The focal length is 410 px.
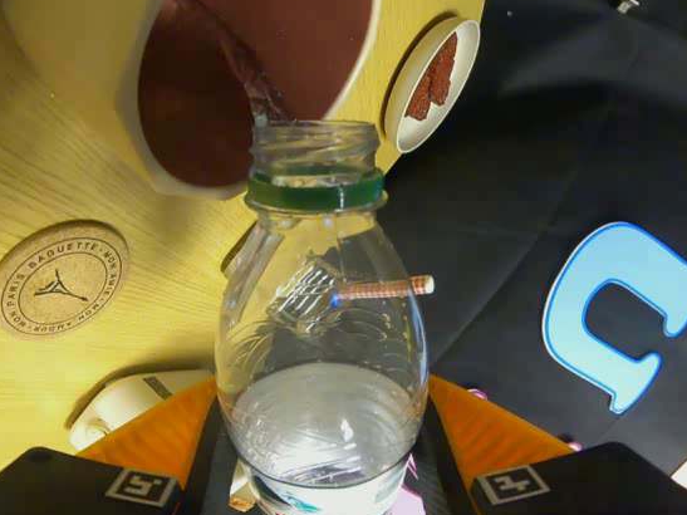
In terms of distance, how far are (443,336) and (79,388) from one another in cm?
47.9

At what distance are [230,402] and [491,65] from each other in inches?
31.69

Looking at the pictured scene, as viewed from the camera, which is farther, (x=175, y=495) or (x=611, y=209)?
(x=611, y=209)

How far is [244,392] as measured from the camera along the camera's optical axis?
0.329 feet

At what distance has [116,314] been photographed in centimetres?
28.3

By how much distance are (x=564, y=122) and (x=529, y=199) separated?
0.20 metres

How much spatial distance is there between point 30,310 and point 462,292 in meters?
0.54

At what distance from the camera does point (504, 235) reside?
60.8 centimetres

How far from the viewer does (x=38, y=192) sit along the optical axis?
0.17 meters

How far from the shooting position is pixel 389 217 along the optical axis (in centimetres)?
63.7

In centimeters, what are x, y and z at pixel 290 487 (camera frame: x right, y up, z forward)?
(-1.5, -8.0, 10.4)

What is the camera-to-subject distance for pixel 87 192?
0.20 m

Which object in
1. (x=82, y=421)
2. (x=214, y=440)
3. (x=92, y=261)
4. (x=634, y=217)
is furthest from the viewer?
(x=634, y=217)

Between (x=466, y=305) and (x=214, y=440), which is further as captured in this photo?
(x=466, y=305)

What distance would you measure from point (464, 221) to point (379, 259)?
0.56 metres

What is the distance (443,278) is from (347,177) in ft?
1.78

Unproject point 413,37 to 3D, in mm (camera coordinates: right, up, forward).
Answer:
(80, 271, 382)

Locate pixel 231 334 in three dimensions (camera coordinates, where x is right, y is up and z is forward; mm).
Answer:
(-28, -23, 102)

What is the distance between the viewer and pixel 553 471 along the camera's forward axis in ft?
0.23

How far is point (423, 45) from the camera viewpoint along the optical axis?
0.38 m

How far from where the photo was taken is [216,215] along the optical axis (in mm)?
327

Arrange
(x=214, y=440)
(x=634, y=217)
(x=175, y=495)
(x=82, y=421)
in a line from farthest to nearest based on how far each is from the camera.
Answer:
(x=634, y=217), (x=82, y=421), (x=214, y=440), (x=175, y=495)

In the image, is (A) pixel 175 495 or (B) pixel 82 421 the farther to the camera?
(B) pixel 82 421
